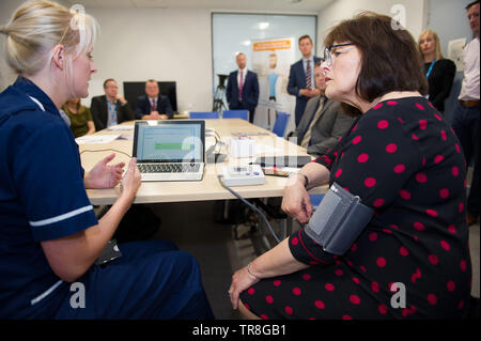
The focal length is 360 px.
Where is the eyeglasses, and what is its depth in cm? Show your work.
Pixel: (329, 52)
Edge pixels: (324, 59), (353, 43)
Span in the image = sqrt((353 - 324)^2 + (59 - 43)^2) = 33 px
True span ≈ 10.9 cm
Depth = focal length * true span / span in the image = 360 * 10.9 / 33 = 118.9 cm
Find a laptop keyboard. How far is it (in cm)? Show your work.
Pixel: (168, 168)
Edge pixels: (137, 166), (199, 167)
Span in the image = sqrt((199 - 137)^2 + (167 - 166)^2) = 62 px
True span ≈ 25.5 cm
Depth = focal length * true span / span in the image = 360 * 25.5 / 62 = 148.1 cm
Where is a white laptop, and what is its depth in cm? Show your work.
Pixel: (170, 150)
Edge pixels: (134, 145), (204, 153)
Span in the image = sqrt((204 - 134)^2 + (153 - 145)^2) = 70 px
True span ≈ 29.9 cm
Depth = focal length * true span / span in the image = 360 * 29.9 / 70 = 153.8 cm
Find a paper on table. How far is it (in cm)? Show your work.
Pixel: (95, 139)
Edge pixels: (75, 140), (119, 135)
Span in the image = sqrt((119 - 75)^2 + (140 - 135)^2) = 44 px
True span ≈ 30.9 cm
Depth = focal length * true span / span in the image = 360 * 30.9 / 44 = 252.8 cm
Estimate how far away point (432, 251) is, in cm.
90.8
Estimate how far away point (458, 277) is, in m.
0.91
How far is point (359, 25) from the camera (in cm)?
108.9
